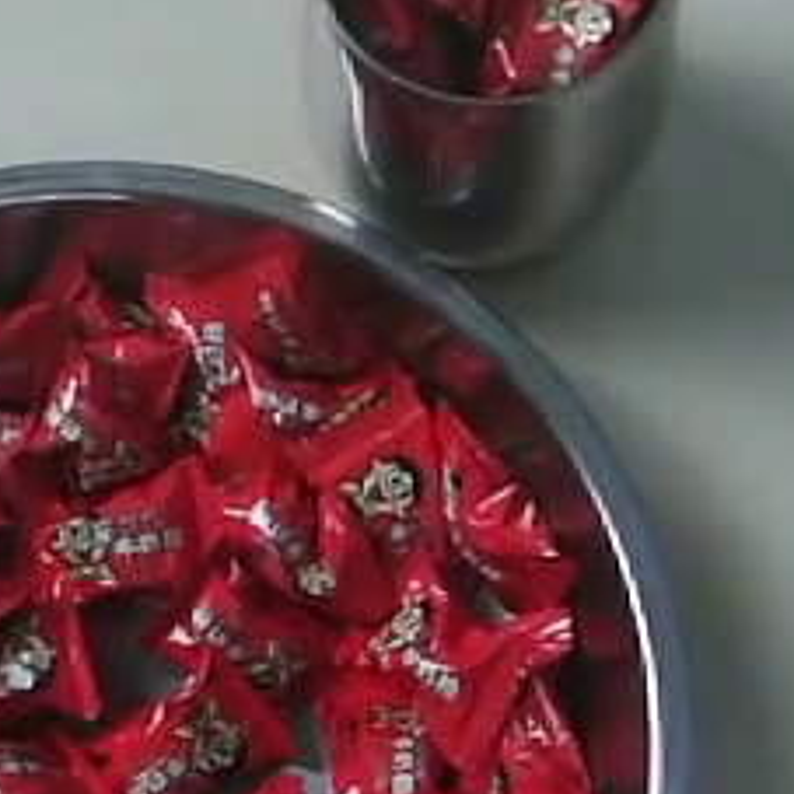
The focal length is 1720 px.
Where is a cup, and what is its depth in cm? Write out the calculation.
Location: (484, 180)
Edge pixels: (313, 31), (673, 31)
Size in pixels = 673 − 313 = 360 px
Actual size ≈ 6.4 cm
Depth = focal length × actual size ÷ size in pixels = 1720 × 6.4 ÷ 360 = 30.6 cm
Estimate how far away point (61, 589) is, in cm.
35.0
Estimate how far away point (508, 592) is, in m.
0.34
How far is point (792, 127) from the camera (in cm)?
38.0
